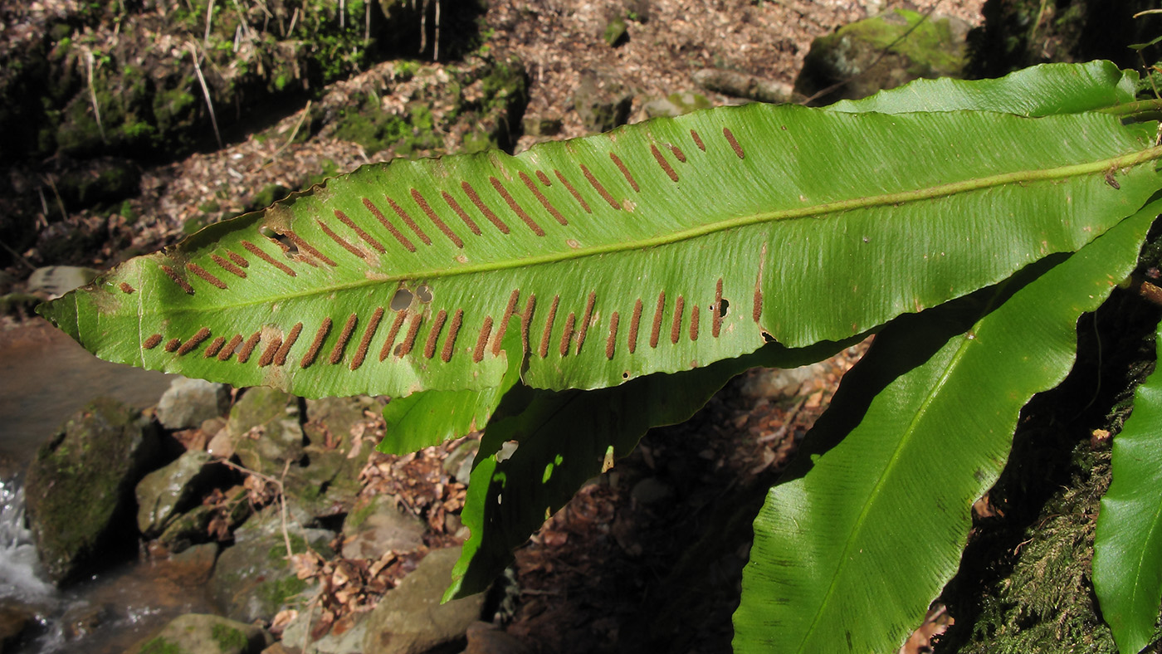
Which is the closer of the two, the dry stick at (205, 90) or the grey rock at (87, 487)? the grey rock
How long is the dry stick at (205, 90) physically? 0.34 m
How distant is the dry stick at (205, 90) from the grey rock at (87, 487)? 0.96 m
